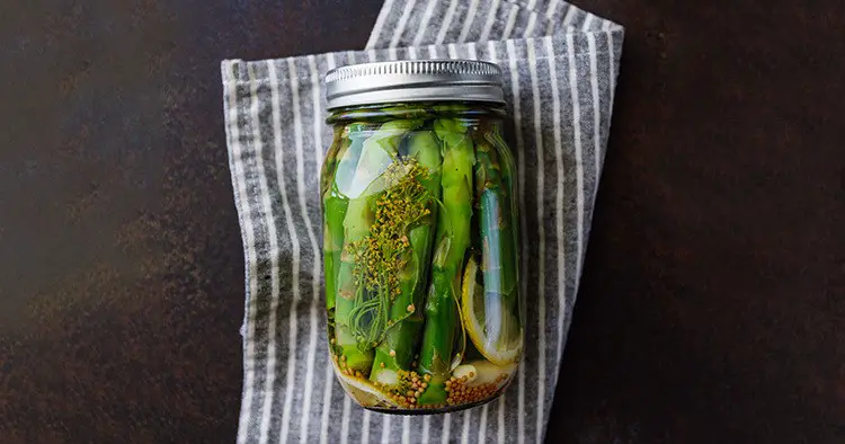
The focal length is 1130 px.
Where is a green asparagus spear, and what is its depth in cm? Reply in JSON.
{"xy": [447, 258], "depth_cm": 44.7}
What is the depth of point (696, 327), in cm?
51.0
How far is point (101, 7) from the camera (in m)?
0.514
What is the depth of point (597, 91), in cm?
48.8
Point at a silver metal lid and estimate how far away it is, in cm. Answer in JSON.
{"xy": [414, 82], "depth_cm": 43.7}
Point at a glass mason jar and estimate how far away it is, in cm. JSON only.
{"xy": [421, 236], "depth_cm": 44.4}
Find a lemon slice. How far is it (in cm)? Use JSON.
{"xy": [489, 320], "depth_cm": 45.4}
